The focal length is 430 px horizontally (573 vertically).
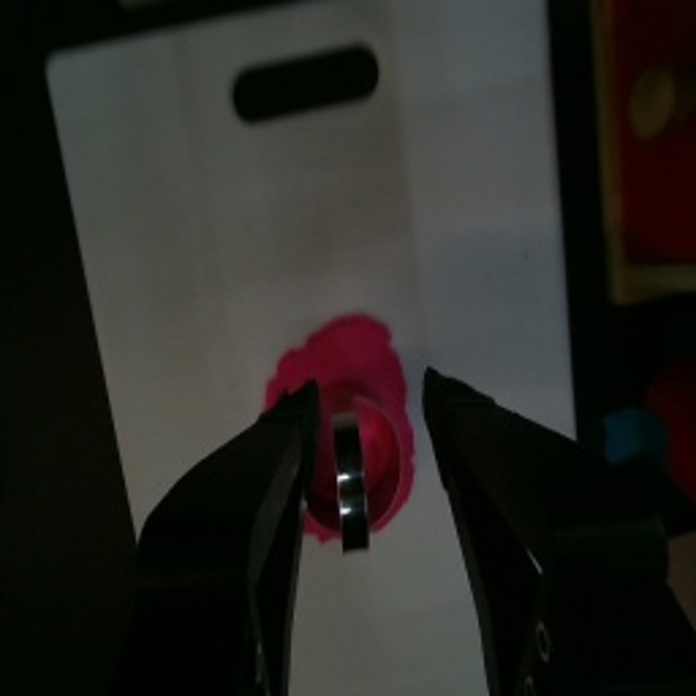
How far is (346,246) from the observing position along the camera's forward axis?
0.786 feet

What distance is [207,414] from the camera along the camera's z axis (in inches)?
9.60

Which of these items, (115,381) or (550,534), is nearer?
(550,534)

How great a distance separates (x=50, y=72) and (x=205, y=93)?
7.9 centimetres

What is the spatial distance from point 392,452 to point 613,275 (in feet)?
0.490

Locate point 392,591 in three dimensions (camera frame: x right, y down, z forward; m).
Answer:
(0.030, 0.113, 0.264)

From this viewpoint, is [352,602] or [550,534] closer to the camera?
[550,534]

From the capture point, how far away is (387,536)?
0.259 metres

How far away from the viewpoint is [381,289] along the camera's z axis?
9.59 inches

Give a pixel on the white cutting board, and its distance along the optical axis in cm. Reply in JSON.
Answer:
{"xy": [194, 330], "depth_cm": 23.9}

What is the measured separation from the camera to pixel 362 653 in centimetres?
26.9

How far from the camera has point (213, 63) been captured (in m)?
0.225

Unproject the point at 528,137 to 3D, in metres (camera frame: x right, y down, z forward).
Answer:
(0.104, -0.089, 0.239)

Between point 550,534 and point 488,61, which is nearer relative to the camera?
point 550,534

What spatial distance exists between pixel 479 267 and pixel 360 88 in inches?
3.94

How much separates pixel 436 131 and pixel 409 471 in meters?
0.147

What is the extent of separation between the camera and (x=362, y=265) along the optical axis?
0.792 ft

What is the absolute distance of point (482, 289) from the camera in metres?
0.246
